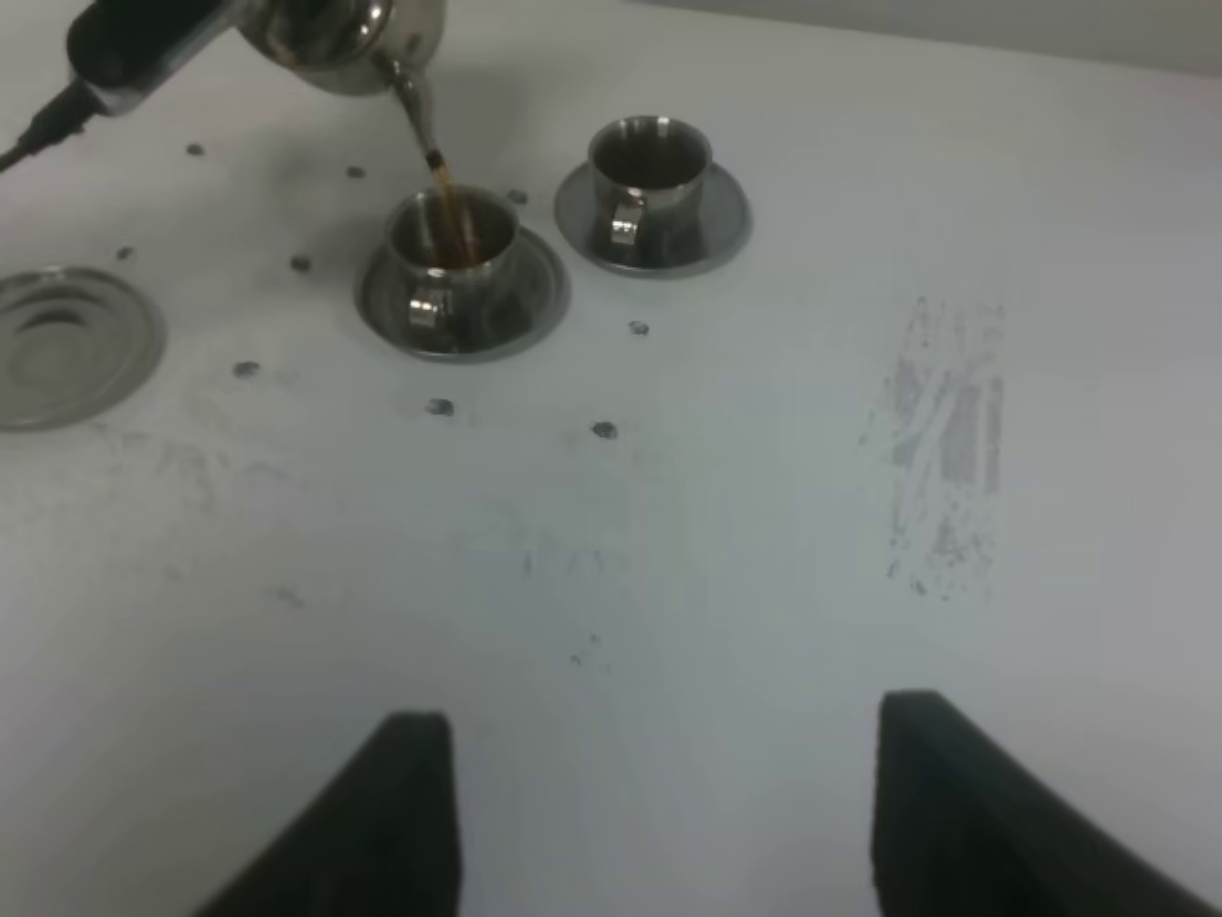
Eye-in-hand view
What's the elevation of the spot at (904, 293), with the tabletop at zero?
Around 0.000 meters.
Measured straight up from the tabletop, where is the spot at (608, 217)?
Around 0.020 meters.
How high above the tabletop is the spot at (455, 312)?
Around 0.020 meters.
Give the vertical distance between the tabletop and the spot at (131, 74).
Around 0.147 meters.
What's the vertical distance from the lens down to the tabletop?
Around 0.350 meters.
